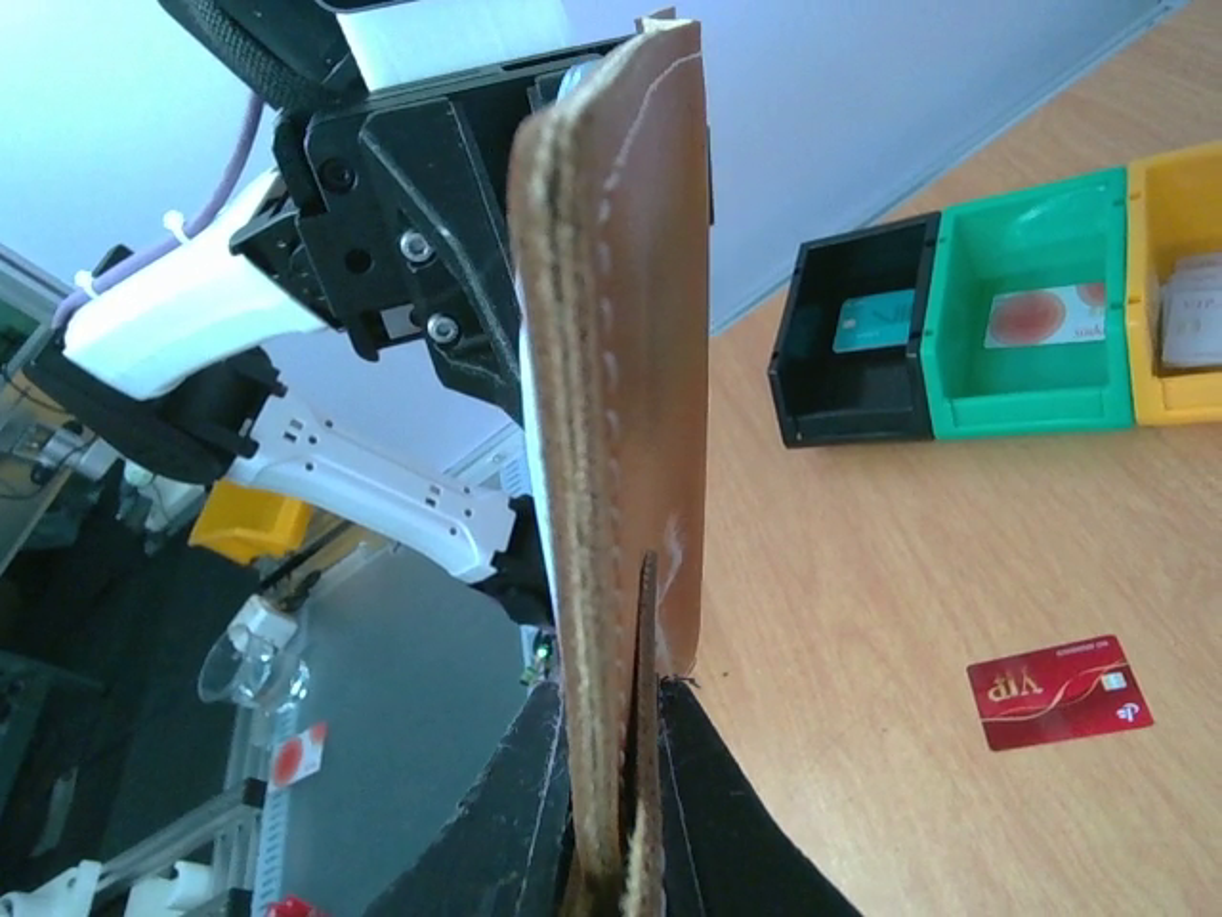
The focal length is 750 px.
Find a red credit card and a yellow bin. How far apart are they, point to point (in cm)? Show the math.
Red credit card: at (1075, 688), depth ~ 43.3 cm
Yellow bin: at (249, 524), depth ~ 98.2 cm
Difference in the image plane ~ 74.3 cm
Depth difference = 98.2 - 43.3 = 54.9 cm
Straight-line distance = sqrt(difference in the image plane**2 + depth difference**2) = sqrt(74.3**2 + 54.9**2) = 92.4 cm
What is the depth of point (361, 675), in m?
0.84
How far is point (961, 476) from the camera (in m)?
0.54
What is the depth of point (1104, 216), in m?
0.53
